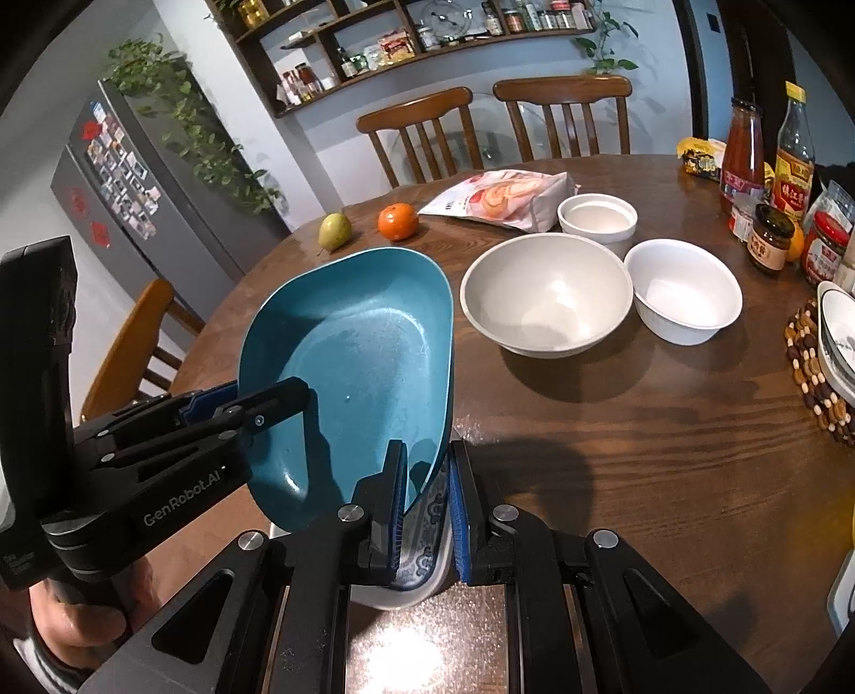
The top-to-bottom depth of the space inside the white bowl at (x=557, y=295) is 0.051 m.
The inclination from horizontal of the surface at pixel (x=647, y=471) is 0°.
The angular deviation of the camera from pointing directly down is 44°.
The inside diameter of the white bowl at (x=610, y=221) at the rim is 0.078 m.
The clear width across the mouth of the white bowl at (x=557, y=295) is 0.132 m.
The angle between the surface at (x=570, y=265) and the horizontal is 56°.
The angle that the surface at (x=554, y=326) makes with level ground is 7°.
